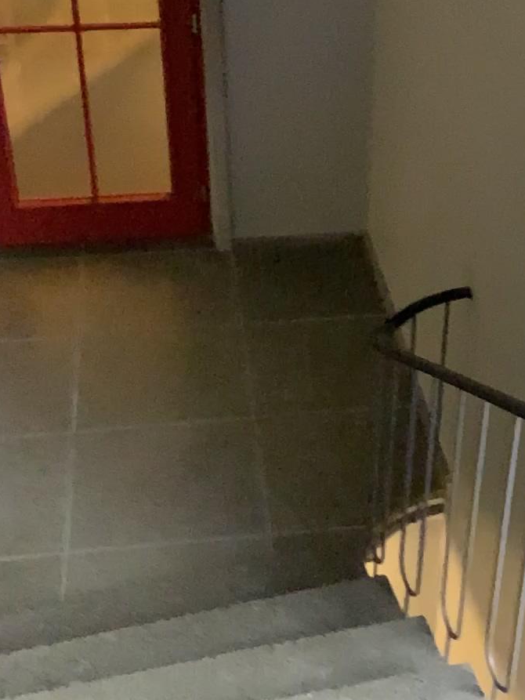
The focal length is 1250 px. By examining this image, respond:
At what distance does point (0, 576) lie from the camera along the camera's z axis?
4329mm

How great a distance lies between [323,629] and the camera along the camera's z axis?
3697 millimetres

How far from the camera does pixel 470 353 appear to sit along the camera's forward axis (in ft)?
13.6

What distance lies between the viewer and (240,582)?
4267mm

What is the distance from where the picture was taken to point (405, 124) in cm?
492

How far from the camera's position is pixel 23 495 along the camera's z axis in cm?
473

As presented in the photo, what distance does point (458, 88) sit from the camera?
13.5 feet
